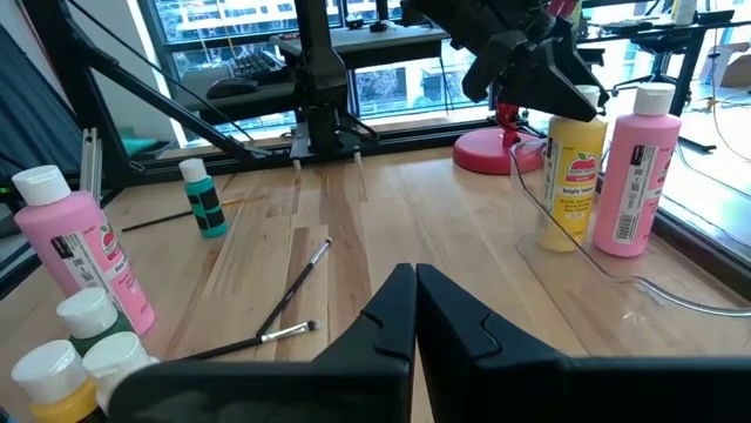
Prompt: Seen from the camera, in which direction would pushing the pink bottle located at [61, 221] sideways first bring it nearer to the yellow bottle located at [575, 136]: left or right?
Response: right

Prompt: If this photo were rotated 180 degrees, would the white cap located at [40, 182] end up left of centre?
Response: no

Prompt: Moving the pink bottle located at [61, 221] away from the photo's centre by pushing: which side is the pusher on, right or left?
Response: right

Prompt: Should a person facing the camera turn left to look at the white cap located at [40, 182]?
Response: no

